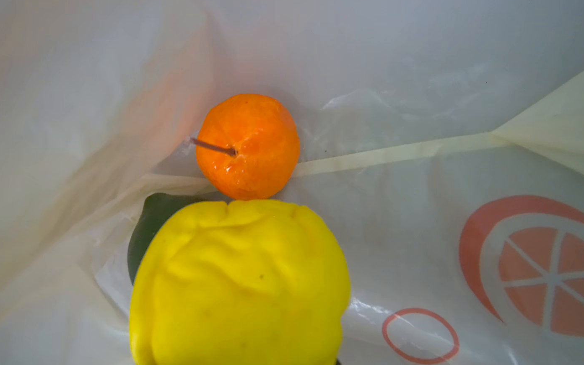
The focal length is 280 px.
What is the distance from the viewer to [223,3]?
0.204 metres

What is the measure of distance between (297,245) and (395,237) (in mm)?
113

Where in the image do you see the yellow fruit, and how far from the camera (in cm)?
(238, 291), 7.1 cm

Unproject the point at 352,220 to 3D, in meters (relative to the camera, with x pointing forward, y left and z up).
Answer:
(0.181, -0.035, -0.022)

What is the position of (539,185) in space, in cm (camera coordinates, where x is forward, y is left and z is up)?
(16.8, -12.4, -0.2)

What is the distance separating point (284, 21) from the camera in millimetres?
196

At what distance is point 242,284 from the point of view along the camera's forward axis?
0.237 feet

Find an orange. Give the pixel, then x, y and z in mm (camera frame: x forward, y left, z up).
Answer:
(248,146), at (155, 25, 18)

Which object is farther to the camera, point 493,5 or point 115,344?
point 115,344

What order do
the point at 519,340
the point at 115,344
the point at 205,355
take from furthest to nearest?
the point at 115,344 → the point at 519,340 → the point at 205,355

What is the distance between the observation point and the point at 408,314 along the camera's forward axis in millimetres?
173

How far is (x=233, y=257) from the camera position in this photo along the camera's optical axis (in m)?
0.076

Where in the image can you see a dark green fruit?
(149,226)

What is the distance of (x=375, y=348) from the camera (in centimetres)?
17.4

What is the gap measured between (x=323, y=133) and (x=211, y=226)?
4.74 inches

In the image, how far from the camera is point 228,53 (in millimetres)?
201

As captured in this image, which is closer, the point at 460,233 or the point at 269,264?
the point at 269,264

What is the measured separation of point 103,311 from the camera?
8.05 inches

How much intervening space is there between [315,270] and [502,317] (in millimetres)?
141

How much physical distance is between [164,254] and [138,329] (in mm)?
19
